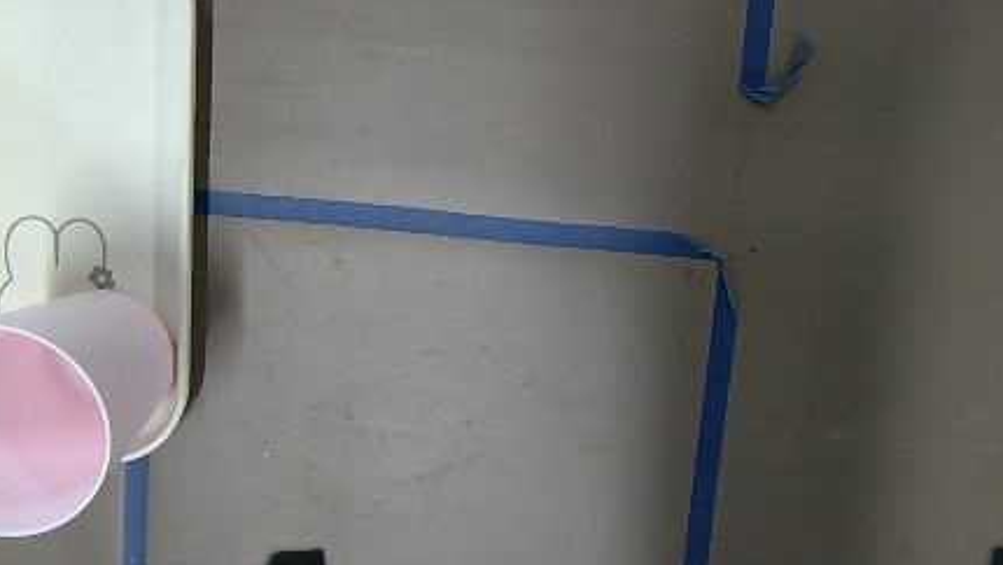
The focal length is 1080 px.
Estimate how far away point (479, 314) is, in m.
0.443
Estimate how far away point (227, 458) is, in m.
0.459
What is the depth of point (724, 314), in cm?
44.0
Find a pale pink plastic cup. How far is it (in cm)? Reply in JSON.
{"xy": [15, 412], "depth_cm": 42.4}
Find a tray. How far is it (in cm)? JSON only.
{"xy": [15, 131], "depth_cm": 43.6}
